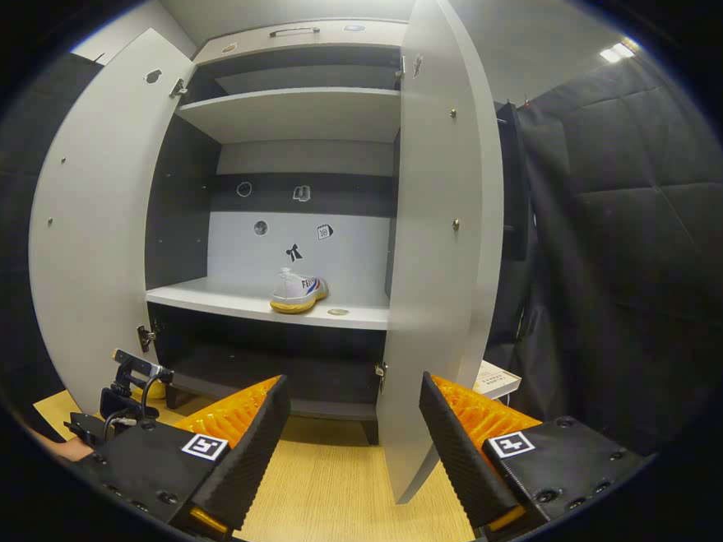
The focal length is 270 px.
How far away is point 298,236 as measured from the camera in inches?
25.02

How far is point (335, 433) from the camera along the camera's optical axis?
1.522ft

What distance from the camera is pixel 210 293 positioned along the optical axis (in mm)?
470

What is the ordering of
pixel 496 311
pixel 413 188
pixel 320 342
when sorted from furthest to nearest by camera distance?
pixel 496 311 > pixel 320 342 > pixel 413 188

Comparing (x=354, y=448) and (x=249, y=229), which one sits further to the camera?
(x=249, y=229)

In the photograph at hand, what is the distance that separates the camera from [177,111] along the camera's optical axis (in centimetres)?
34.3

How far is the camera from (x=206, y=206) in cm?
58.3

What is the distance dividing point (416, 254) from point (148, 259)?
1.576 ft

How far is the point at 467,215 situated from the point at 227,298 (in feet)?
1.470

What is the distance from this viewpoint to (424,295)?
9.14 inches

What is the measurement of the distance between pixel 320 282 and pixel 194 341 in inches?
15.57

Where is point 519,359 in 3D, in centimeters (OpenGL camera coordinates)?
(65.5, -41.2, -88.8)

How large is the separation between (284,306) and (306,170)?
1.364ft

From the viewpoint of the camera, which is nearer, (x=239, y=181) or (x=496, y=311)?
(x=239, y=181)

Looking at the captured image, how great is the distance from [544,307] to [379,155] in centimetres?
83.6

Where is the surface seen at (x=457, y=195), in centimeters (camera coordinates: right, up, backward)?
(6.6, 5.8, -16.4)

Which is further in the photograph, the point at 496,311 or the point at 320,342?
the point at 496,311

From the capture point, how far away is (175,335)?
46.9 centimetres

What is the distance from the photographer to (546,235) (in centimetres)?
79.3

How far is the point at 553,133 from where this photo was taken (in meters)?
0.660

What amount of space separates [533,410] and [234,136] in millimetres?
1455

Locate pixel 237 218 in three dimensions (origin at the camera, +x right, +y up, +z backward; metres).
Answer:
(-0.323, 0.156, -0.618)

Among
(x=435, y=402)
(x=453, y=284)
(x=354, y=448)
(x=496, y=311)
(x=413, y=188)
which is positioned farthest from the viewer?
(x=496, y=311)
